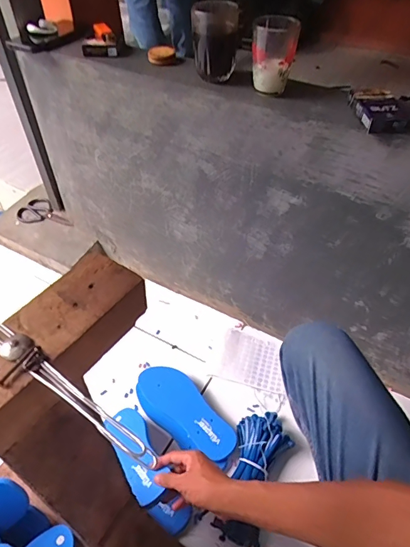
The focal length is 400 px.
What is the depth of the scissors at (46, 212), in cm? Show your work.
Edge pixels: (16, 218), (70, 221)
Real size across the line of sight ≈ 15.4 cm
Apparent size = √((70 − 16)² + (221 − 218)²) = 54 px
Distance from the camera = focal length × real size ÷ apparent size = 400 × 15.4 ÷ 54 = 114.1 cm
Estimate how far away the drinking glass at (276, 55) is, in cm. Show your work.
Edge pixels: (277, 15), (271, 95)
Real size across the line of sight ≈ 12.0 cm
Apparent size = √((277 − 271)² + (95 − 15)²) = 80 px
Distance from the camera = focal length × real size ÷ apparent size = 400 × 12.0 ÷ 80 = 60.0 cm
